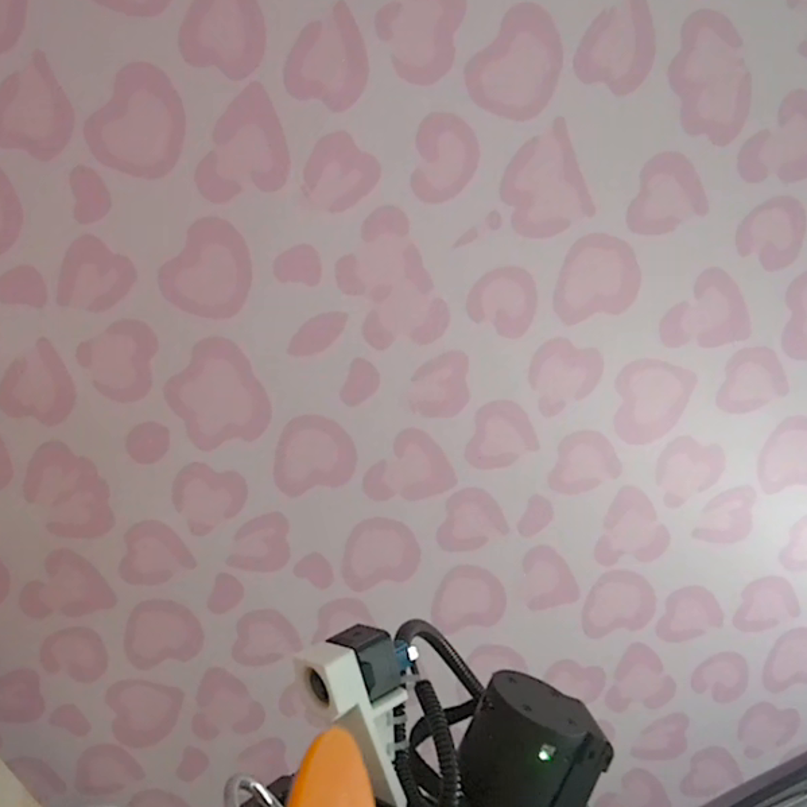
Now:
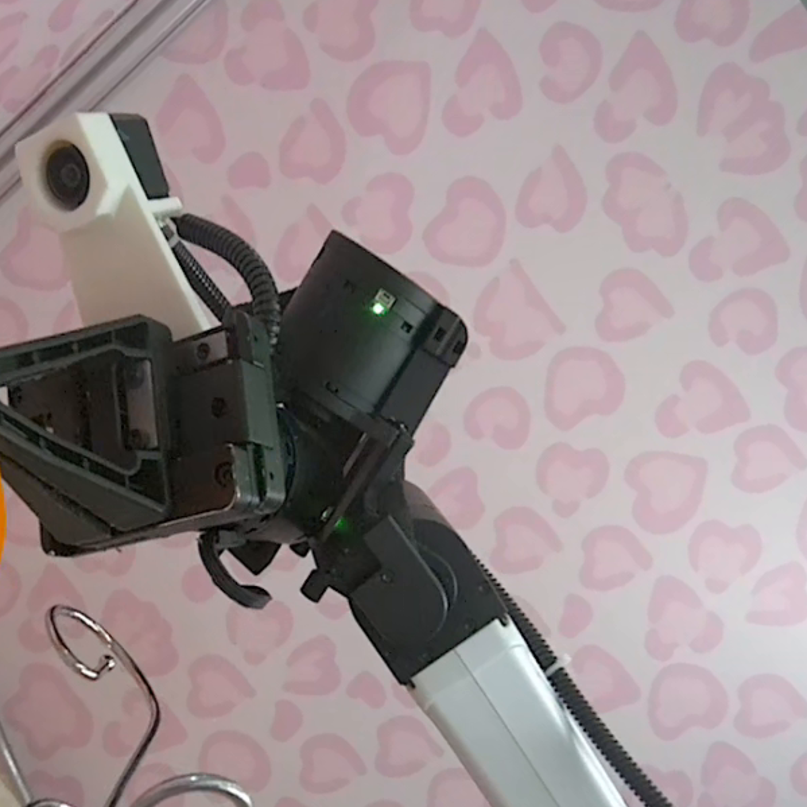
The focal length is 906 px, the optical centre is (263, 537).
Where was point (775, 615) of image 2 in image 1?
[718, 532]
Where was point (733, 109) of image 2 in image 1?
out of view
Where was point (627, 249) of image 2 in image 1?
[679, 129]
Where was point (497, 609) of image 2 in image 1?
moved
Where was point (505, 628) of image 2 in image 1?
moved
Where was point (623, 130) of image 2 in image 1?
out of view
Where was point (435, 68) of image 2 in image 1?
out of view
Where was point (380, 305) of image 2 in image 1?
moved
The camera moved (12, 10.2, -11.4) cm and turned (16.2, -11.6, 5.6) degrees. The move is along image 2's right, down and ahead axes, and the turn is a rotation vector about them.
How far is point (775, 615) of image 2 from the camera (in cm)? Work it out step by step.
Same point in image 1: (718, 532)
Lens distortion: small
With the camera's turn undone = (718, 532) rotated by (-16.2, 11.6, -5.6) degrees = (1011, 750)
Parallax in x = 1011 - 775 = 236 px
Pixels from centre = 1011 - 263 = 748 px
Depth = (focal length * move right - pixels from centre * move ahead) / parallax = (906 * 12 - 748 * (-11.4)) / 236 = (10872 - (-8527.2)) / 236 = 19399.2 / 236 = 82.2 cm
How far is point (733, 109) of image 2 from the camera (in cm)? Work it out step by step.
Same point in image 1: out of view, so can't triangulate
Depth ≈ 76.5 cm
